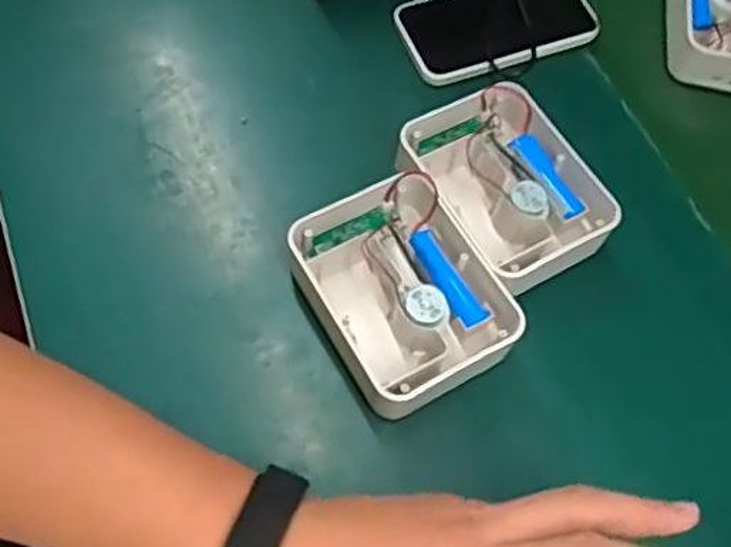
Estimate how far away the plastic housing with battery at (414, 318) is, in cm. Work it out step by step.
Edges: (350, 194), (461, 384)
Real size ≈ 13.3 cm
Apparent size = sqrt((461 - 350)^2 + (384 - 194)^2) = 220 px
Focal length ≈ 800 px
Depth = focal length * real size / apparent size = 800 * 13.3 / 220 = 48.4 cm
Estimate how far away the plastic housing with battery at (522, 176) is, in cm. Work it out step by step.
Edges: (440, 107), (572, 266)
Real size ≈ 13.6 cm
Apparent size = sqrt((572 - 440)^2 + (266 - 107)^2) = 207 px
Depth = focal length * real size / apparent size = 800 * 13.6 / 207 = 52.6 cm
